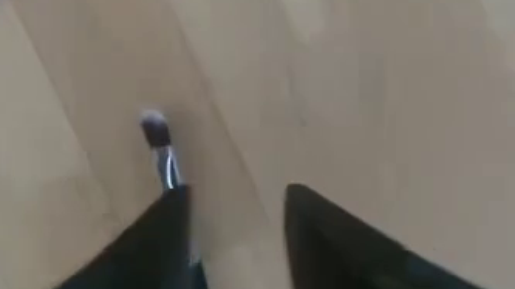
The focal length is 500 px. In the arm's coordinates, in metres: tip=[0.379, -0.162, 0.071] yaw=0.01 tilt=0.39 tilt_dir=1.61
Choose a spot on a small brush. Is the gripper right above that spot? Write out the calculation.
Small brush: at (161, 156)
Spot straight below the gripper: (218, 191)
Error right in the image ≈ -0.020 m
Error up in the image ≈ 0.012 m
Image right, in the arm's axes = (cos(yaw), sin(yaw)) = (cos(0.01), sin(0.01)) = (1.000, 0.010)
Image up, in the arm's axes = (-sin(yaw), cos(yaw)) = (-0.010, 1.000)
Move = error right · image right + error up · image up = -0.020 · (1.000, 0.010) + 0.012 · (-0.010, 1.000) = (-0.020, 0.012) m
Target = tip + move = (0.379, -0.162) + (-0.020, 0.012) = (0.359, -0.150) m
Distance to move = √((-0.020)² + 0.012²) = 0.023 m
Lined up (within 0.02 m)? 0.023 ≥ 0.02, so no
